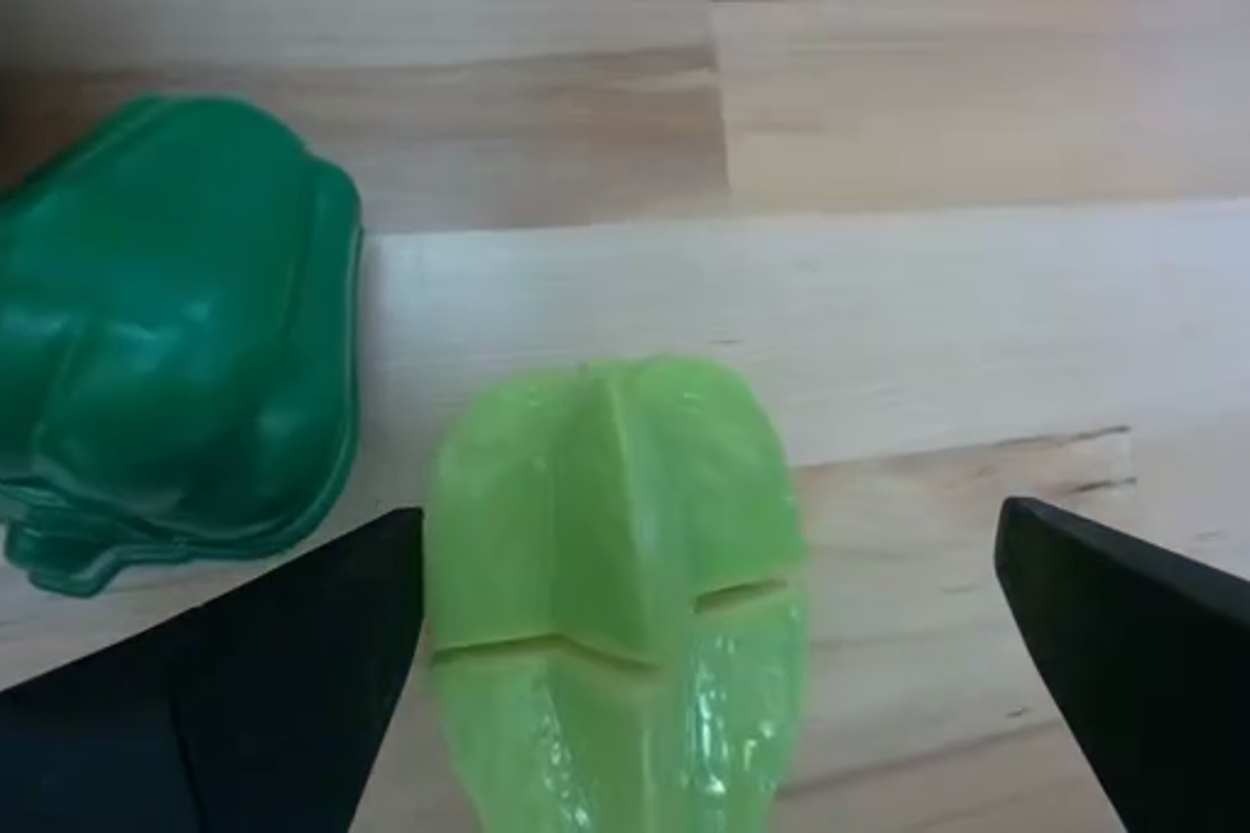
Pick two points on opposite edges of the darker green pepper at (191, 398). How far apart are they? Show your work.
Actual size ≈ 4.8 cm
Opposite edges: (18, 183), (304, 538)
Size in pixels = sqrt((304 - 18)^2 + (538 - 183)^2) = 456 px
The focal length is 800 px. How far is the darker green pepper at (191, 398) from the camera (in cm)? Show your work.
Depth = focal length * actual size / size in pixels = 800 * 4.8 / 456 = 8.4 cm
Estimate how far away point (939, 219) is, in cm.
14.6
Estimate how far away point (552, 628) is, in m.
0.094
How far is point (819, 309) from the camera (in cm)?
13.9
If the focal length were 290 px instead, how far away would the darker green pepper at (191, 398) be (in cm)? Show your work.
Depth = focal length * actual size / size in pixels = 290 * 4.8 / 456 = 3.1 cm
